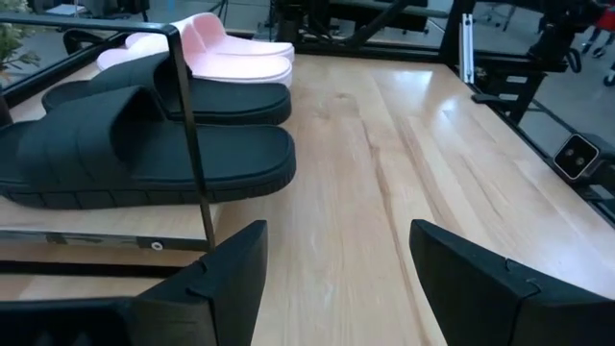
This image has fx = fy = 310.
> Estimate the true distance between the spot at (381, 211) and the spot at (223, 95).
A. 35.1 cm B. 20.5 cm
B.
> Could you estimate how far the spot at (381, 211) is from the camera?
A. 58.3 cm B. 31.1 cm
B.
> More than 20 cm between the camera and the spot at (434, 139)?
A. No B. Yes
B.
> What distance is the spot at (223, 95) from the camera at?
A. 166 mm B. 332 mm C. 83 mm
B.
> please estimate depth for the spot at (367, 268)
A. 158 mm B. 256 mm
B.
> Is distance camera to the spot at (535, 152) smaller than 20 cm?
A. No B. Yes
A.
